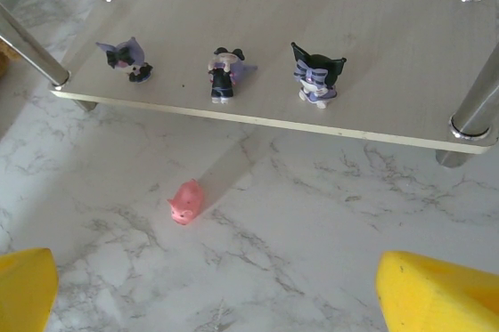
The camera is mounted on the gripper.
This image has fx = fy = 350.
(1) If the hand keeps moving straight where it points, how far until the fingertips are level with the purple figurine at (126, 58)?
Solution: 12.1 inches
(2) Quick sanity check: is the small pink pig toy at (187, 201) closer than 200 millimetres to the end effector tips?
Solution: no
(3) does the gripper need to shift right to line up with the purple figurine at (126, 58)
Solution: no
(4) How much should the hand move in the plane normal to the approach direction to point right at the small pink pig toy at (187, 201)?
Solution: left: 1.2 inches; down: 6.1 inches
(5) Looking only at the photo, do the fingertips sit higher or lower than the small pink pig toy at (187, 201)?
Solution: lower
